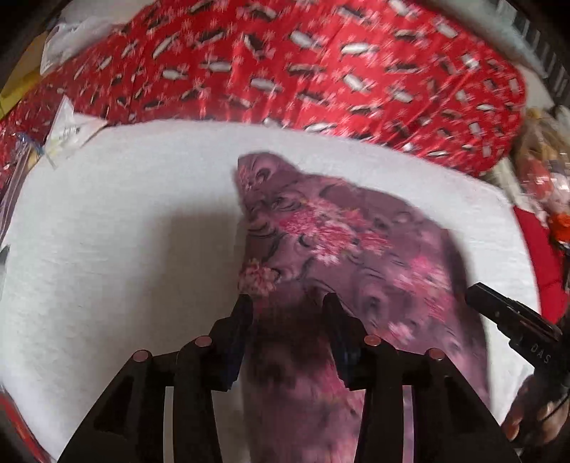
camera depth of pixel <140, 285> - 5.3in.
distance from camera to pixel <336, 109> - 11.3in.
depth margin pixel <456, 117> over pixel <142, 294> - 4.6in.
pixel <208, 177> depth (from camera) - 7.7in.
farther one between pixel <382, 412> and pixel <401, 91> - Pixel <401, 91>.
